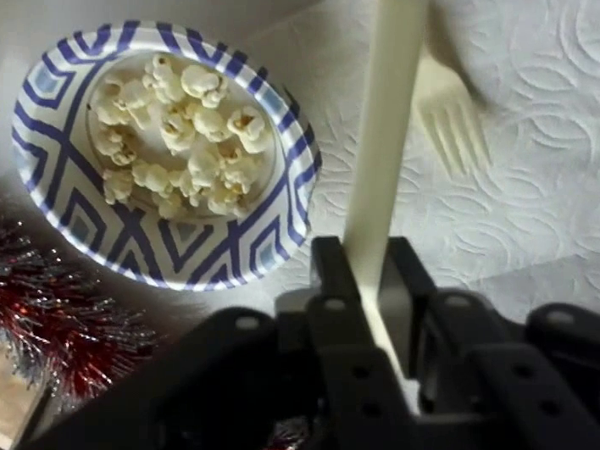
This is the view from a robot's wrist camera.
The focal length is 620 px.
Say which is more distant from the camera: point (595, 272) or the cream spoon located at (387, 109). Reply in plain English.

Of point (595, 272) and the cream spoon located at (387, 109), the camera is farther from point (595, 272).

Which of the two, the blue-patterned white paper bowl located at (180, 248) or point (177, 328), is further from the camera? Reply in plain English.

Between the blue-patterned white paper bowl located at (180, 248) and point (177, 328), the one lying at greater depth is point (177, 328).

What's the depth to point (300, 277) (m)? Reply in plain English.

The camera depth at point (300, 277) is 0.367 meters.

